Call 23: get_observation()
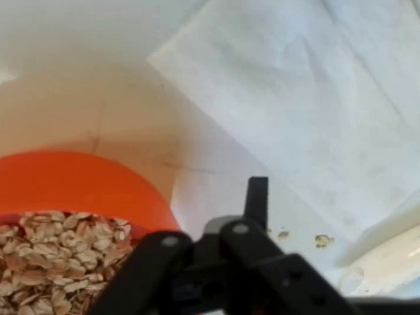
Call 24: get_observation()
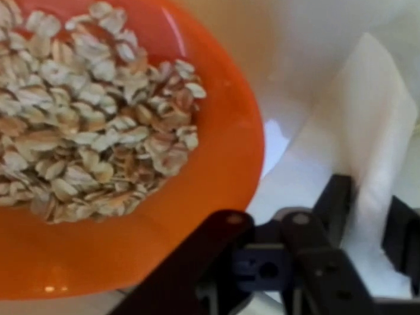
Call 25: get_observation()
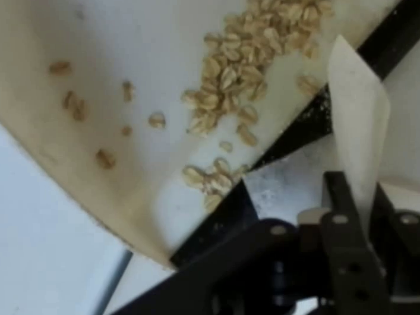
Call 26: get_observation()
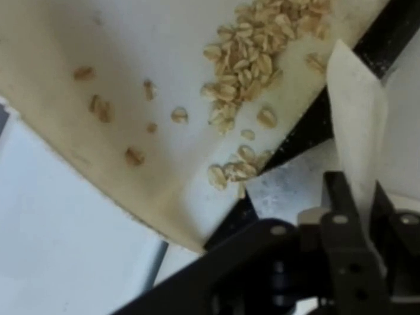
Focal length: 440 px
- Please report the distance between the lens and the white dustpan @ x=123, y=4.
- The camera sees the white dustpan @ x=123, y=4 at a depth of 0.202 m.
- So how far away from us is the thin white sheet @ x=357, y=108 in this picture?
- The depth at the thin white sheet @ x=357, y=108 is 0.154 m.
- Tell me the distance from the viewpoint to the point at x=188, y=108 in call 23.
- The distance from the camera to the point at x=188, y=108 in call 23 is 0.185 m.
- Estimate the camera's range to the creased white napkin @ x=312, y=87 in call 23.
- The creased white napkin @ x=312, y=87 in call 23 has a depth from the camera of 0.190 m.
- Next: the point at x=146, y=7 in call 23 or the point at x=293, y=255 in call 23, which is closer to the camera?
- Comparing the point at x=146, y=7 in call 23 with the point at x=293, y=255 in call 23, the nearer to the camera is the point at x=293, y=255 in call 23.
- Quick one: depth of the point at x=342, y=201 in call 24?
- The distance between the lens and the point at x=342, y=201 in call 24 is 0.139 m.
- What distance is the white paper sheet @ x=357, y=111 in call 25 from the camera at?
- Looking through the camera, the white paper sheet @ x=357, y=111 in call 25 is about 0.154 m away.
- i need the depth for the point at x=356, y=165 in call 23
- The range from the camera to the point at x=356, y=165 in call 23 is 0.226 m.
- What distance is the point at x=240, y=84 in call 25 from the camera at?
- The picture puts the point at x=240, y=84 in call 25 at a depth of 0.181 m.
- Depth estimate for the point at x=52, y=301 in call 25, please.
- Measured from the camera, the point at x=52, y=301 in call 25 is 0.182 m away.
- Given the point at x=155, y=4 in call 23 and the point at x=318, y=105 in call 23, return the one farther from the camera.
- Of the point at x=155, y=4 in call 23 and the point at x=318, y=105 in call 23, the one with the larger depth is the point at x=318, y=105 in call 23.
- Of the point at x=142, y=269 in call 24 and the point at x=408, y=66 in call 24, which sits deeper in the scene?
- Between the point at x=142, y=269 in call 24 and the point at x=408, y=66 in call 24, the greater distance from the camera belongs to the point at x=142, y=269 in call 24.
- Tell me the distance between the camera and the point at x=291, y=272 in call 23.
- The depth at the point at x=291, y=272 in call 23 is 0.094 m.
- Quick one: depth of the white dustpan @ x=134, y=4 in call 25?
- The white dustpan @ x=134, y=4 in call 25 lies at roughly 0.196 m from the camera.
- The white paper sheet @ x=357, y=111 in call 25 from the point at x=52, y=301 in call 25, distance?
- The distance from the white paper sheet @ x=357, y=111 in call 25 to the point at x=52, y=301 in call 25 is 0.140 m.
